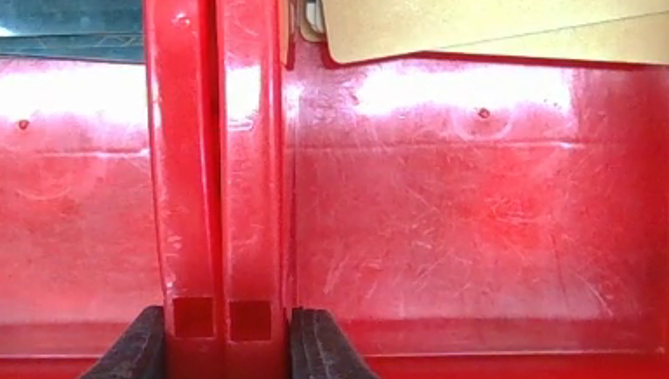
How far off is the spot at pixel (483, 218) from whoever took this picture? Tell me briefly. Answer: The depth is 8.1 in.
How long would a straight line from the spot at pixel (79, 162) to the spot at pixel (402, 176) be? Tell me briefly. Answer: Roughly 3.4 in in a straight line.
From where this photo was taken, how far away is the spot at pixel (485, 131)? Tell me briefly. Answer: Depth: 8.0 in.
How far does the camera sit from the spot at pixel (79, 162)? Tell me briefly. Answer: It's roughly 7.9 in from the lens.
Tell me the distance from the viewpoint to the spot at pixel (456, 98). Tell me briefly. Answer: About 7.9 in from the camera.
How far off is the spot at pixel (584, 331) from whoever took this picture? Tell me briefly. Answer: Somewhere near 8.1 in.
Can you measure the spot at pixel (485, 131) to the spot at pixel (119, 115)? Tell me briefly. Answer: ~3.8 in
